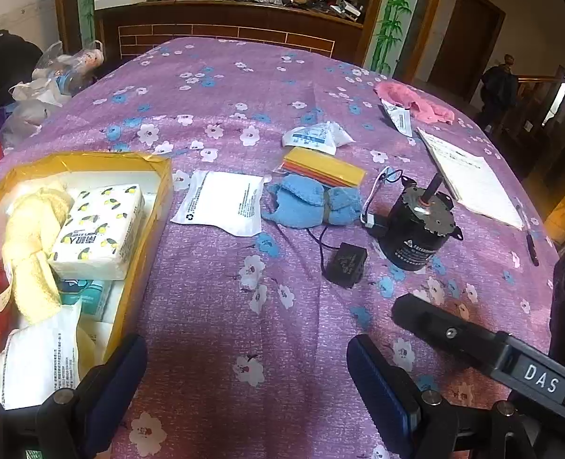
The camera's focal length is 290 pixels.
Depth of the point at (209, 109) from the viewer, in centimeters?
37.2 cm
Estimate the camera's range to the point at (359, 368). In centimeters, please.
9.9 cm
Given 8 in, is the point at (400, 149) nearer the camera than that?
no
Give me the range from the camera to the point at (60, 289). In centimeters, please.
15.2 cm
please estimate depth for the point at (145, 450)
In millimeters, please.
117 mm
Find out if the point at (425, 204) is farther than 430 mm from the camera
no
